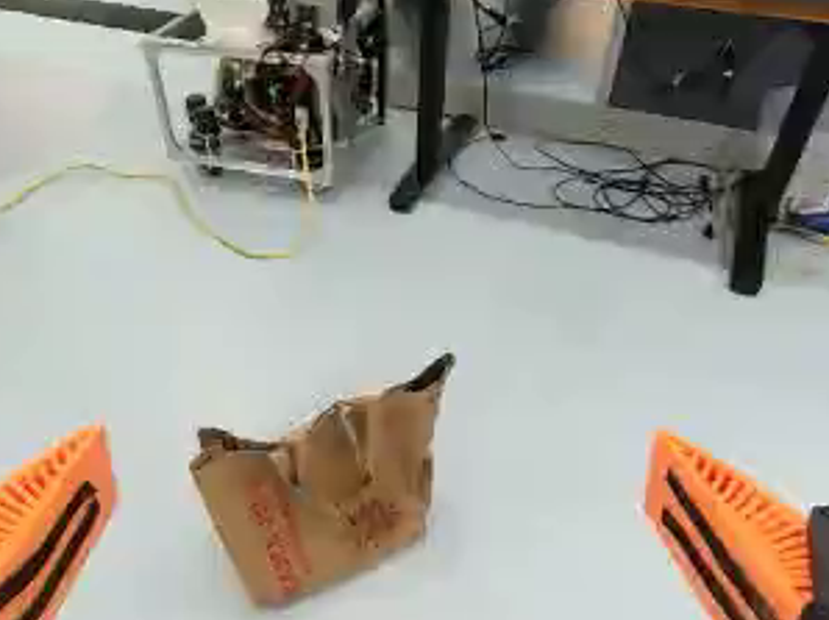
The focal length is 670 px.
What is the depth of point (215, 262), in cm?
159.3
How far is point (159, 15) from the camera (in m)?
2.929
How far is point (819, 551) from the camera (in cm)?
12.6
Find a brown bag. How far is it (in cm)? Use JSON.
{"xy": [310, 510], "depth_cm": 90.5}
